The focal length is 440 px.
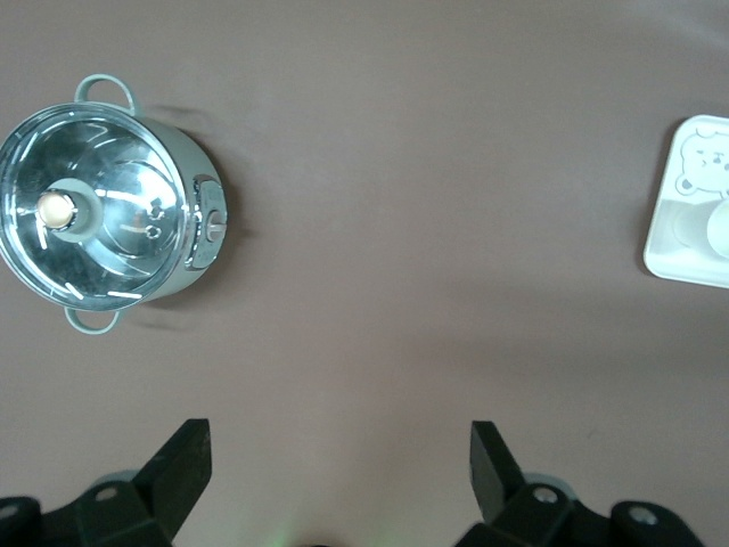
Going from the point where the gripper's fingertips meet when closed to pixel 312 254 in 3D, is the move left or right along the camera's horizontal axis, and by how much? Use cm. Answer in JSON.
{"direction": "left", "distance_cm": 7.1}

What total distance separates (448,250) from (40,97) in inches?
24.69

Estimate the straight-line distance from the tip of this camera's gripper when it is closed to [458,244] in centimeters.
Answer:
50.3

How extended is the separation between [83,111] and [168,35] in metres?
0.190

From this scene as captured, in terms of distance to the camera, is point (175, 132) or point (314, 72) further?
point (314, 72)

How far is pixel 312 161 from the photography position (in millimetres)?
627

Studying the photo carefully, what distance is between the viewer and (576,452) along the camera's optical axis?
2.204ft

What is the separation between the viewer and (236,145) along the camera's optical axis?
629 mm

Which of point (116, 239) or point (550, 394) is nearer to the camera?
point (116, 239)

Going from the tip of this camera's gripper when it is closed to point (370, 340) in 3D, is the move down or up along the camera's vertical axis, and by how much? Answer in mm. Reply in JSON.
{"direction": "down", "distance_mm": 30}

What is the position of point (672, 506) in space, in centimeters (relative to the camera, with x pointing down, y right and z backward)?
(35.3, 47.1, -67.7)

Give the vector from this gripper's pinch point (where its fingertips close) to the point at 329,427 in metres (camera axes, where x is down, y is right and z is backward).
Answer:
(0.170, -0.049, -0.521)

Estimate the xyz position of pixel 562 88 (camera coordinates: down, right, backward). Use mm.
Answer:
(-259, 265, -598)

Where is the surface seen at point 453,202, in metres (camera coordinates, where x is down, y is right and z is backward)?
(-0.108, 0.122, -0.626)

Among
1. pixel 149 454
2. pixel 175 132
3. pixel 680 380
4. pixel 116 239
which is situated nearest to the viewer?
pixel 175 132

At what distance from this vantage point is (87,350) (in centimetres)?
68.4

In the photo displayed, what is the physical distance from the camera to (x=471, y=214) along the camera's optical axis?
0.628 metres

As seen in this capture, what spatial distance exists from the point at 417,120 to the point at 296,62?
186 mm

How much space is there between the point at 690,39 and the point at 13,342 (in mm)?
1075

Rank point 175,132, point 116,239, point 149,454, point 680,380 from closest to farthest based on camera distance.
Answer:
point 175,132
point 116,239
point 680,380
point 149,454

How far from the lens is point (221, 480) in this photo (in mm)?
707

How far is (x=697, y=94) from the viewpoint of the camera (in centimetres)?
59.1

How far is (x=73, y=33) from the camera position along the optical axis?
616mm

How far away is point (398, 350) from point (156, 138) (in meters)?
0.424

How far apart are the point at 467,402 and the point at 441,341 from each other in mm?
105

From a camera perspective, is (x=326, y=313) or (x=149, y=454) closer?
(x=326, y=313)

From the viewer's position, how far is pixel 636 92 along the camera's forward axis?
594 millimetres
